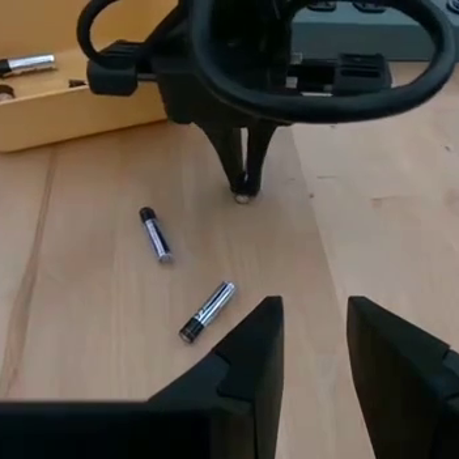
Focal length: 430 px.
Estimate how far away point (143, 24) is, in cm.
39.6
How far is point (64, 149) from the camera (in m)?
0.327
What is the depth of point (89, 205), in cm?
29.8
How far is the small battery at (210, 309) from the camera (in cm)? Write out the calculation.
Real size: about 4.5 cm
Edge pixels: (183, 340), (234, 283)
Apparent size = sqrt((234 - 183)^2 + (340 - 283)^2) = 76 px
Distance from the camera = focal length * real size / apparent size = 430 * 4.5 / 76 = 25.5 cm
